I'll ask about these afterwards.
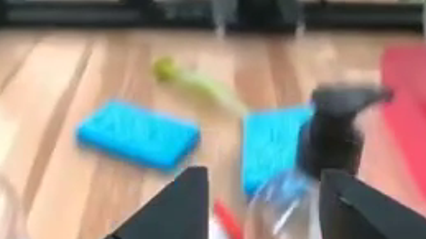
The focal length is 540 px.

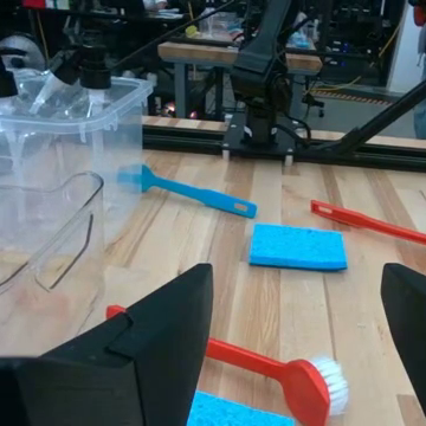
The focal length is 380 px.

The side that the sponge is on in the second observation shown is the right.
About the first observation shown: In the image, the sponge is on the left.
